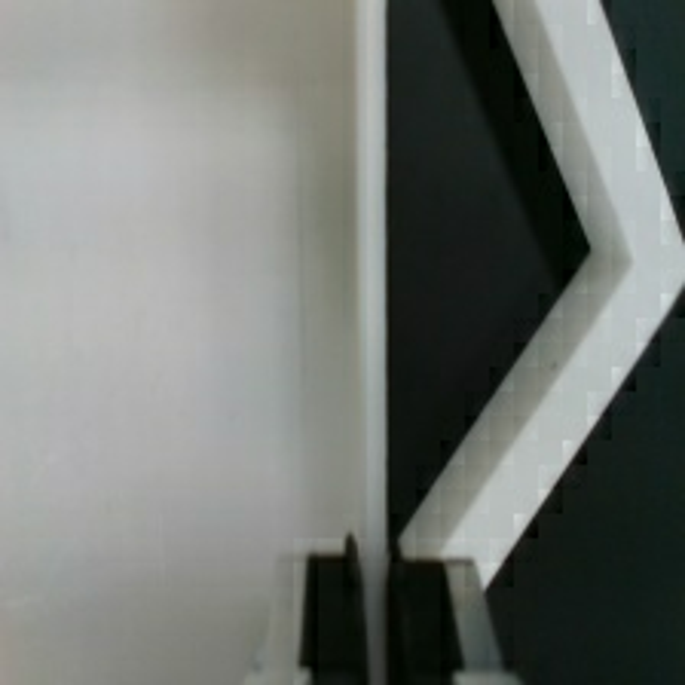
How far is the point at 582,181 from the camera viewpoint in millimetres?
206

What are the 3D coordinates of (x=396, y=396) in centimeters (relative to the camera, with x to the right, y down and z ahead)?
(2.2, 1.5, 22.0)

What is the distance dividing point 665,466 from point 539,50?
136 millimetres

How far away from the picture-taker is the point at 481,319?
0.220 m

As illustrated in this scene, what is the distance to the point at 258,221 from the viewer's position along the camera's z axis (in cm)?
14.7

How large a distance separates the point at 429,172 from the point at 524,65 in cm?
4.7

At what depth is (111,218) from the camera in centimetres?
14.4

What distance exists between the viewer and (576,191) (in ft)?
0.700

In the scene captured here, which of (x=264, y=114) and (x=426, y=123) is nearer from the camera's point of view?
(x=264, y=114)

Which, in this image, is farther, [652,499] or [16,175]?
[652,499]

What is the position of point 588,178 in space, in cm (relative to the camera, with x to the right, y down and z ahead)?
(10.0, -3.7, 20.1)

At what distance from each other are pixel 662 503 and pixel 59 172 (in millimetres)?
269

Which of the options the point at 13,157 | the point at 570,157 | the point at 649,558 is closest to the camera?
the point at 13,157

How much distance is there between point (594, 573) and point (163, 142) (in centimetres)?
22.4

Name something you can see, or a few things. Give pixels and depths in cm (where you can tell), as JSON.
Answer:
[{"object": "wall", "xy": [185, 307]}, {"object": "bent white strip", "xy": [637, 261], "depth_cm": 19.6}]

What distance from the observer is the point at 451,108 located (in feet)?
0.686

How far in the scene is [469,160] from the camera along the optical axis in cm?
21.2

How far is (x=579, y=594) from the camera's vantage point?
24.0cm
